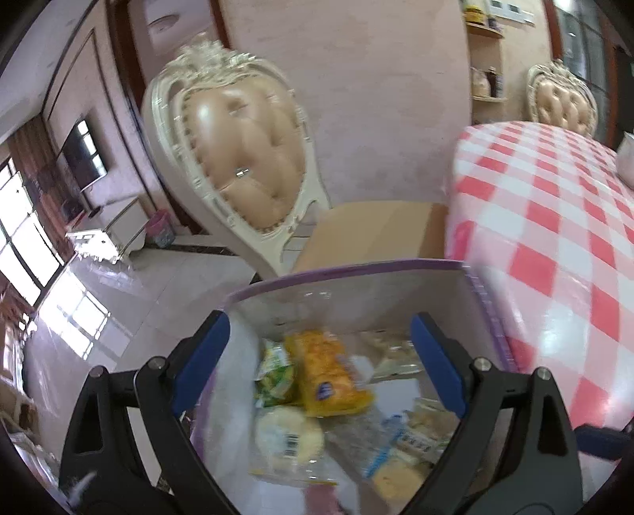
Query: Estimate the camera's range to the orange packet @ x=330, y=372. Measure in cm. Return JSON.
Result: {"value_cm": 19.9}
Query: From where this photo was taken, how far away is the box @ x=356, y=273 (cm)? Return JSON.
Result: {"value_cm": 22.3}
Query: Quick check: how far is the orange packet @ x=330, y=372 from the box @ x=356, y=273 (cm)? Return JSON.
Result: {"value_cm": 9.6}
